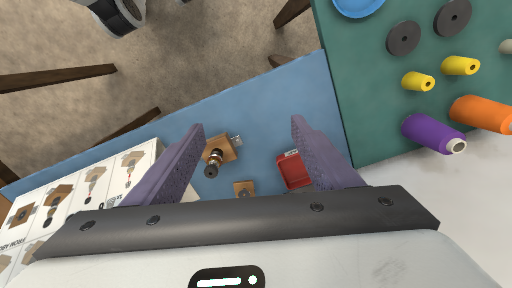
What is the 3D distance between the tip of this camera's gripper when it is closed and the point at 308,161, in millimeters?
83

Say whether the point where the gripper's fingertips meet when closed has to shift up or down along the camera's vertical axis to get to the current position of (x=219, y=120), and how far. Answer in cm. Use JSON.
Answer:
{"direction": "up", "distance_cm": 3.7}

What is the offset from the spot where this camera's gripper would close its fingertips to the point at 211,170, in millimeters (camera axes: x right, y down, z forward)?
(-73, 63, 160)

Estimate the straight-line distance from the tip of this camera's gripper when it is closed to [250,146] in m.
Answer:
0.26

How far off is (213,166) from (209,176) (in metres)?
0.02

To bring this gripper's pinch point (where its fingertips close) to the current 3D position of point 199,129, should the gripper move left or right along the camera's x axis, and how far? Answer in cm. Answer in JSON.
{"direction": "left", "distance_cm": 4.5}

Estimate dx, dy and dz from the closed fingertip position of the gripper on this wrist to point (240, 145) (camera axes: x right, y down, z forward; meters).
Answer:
(-0.027, 0.018, 0.258)

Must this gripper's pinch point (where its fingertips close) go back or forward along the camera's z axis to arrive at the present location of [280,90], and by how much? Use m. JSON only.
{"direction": "forward", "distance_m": 0.205}

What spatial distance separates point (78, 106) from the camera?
1221 mm

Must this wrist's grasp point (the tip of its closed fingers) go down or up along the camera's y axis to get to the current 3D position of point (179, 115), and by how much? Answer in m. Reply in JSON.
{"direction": "up", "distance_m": 0.047}

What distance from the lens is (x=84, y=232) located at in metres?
0.07

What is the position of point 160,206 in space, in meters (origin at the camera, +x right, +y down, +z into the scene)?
(-0.037, 0.024, 0.079)

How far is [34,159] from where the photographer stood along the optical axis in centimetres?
137.1

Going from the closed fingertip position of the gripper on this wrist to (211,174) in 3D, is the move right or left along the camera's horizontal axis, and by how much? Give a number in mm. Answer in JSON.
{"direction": "left", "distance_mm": 74}

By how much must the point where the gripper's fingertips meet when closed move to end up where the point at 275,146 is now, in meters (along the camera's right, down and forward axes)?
(0.054, 0.020, 0.260)

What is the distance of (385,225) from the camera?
6.2 cm

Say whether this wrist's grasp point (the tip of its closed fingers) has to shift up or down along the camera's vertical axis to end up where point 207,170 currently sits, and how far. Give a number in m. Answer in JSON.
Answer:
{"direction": "down", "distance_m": 0.063}

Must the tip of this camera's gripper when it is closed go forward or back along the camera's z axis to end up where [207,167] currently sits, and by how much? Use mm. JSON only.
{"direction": "forward", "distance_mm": 159}

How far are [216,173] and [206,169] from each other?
1.9 cm

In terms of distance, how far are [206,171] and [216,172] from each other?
0.02 meters
